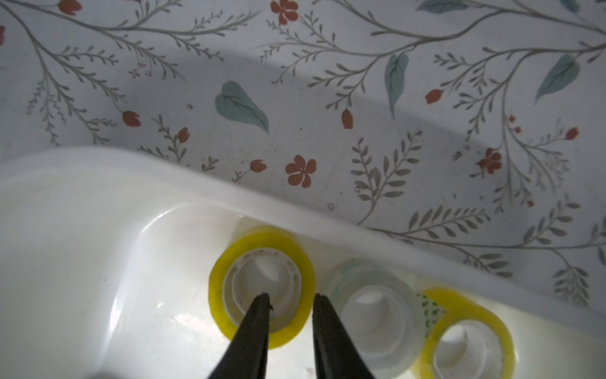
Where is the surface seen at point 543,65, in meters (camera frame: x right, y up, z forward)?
(0.142, 0.064, 0.120)

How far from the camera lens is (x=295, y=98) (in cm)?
11.5

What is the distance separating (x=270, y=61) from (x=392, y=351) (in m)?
0.15

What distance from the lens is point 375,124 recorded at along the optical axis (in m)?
0.12

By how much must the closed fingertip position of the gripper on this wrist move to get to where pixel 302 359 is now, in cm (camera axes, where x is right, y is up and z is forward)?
(0.3, -3.5, 1.8)

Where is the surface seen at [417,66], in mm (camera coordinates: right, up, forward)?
(68, 62, 117)

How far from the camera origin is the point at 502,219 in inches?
4.76

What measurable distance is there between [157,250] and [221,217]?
35 millimetres

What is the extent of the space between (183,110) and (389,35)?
11.8 centimetres

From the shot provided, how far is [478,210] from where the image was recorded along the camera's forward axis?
4.73 inches

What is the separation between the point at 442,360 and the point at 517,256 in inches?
2.77

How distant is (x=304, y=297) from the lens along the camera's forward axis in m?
0.10

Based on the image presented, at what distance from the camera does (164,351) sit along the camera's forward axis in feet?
0.36

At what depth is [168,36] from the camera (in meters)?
0.11

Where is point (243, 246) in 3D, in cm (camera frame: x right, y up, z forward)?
(-2.4, -2.6, 10.0)

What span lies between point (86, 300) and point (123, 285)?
0.053 ft

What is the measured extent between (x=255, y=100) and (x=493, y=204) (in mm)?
144

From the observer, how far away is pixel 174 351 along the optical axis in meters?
0.11

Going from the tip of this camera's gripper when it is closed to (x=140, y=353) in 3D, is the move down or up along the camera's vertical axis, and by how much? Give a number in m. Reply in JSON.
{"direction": "down", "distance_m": 0.030}

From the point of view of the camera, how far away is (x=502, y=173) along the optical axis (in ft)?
0.40

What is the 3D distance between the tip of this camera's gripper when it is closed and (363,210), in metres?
0.06

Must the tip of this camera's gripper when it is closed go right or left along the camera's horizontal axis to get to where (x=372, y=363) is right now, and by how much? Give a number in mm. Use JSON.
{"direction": "right", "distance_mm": 35}
